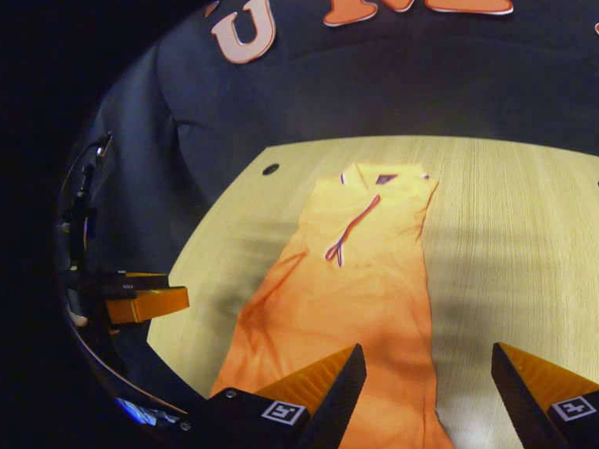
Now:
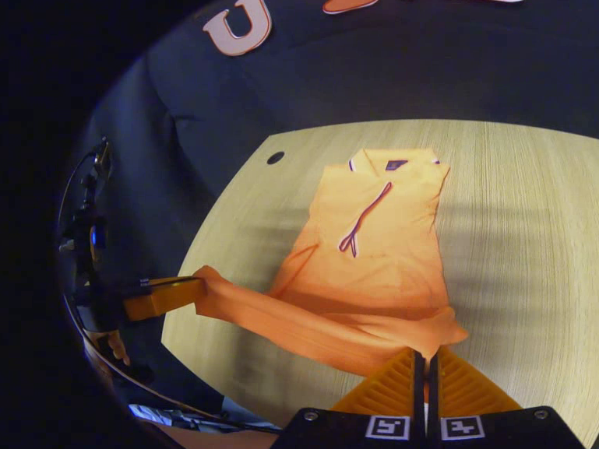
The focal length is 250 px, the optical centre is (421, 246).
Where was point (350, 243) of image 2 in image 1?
[336, 252]
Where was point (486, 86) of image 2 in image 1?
[476, 103]
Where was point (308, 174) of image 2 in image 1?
[301, 187]
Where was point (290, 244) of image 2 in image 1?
[277, 255]
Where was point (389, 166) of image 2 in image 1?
[379, 180]
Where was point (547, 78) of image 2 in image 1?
[536, 94]
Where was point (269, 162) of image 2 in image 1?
[263, 173]
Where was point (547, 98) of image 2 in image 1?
[536, 114]
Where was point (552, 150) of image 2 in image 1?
[541, 165]
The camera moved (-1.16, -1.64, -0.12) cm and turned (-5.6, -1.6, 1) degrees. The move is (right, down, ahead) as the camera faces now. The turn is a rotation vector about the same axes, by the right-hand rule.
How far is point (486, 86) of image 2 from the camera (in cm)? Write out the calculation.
In image 1: (476, 103)
Lens distortion: too large to triangulate
Depth: about 42.0 cm
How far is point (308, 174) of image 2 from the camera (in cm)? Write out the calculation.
In image 1: (301, 187)
Lens distortion: too large to triangulate
Depth: about 49.1 cm
